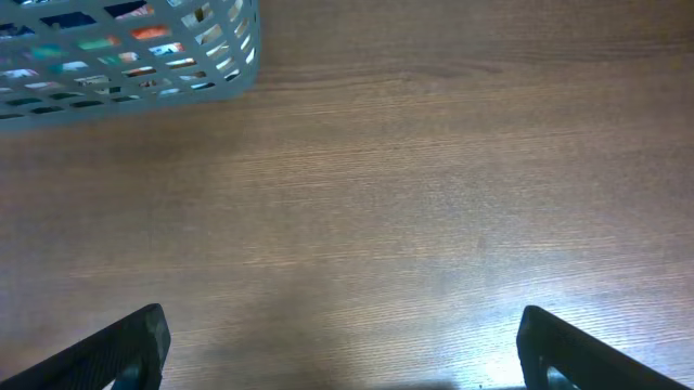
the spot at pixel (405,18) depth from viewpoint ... 385 millimeters
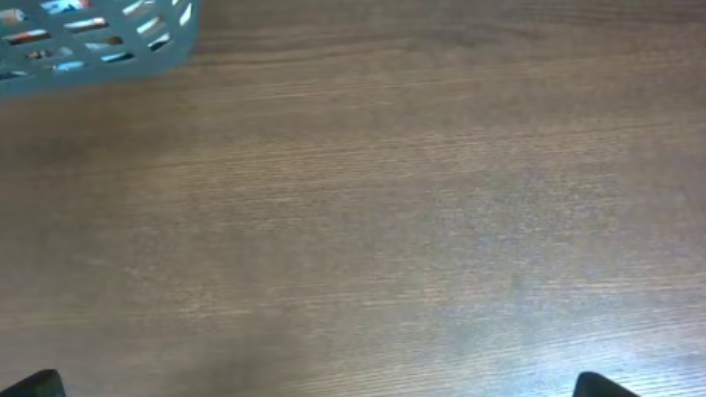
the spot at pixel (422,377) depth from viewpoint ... 331 millimeters
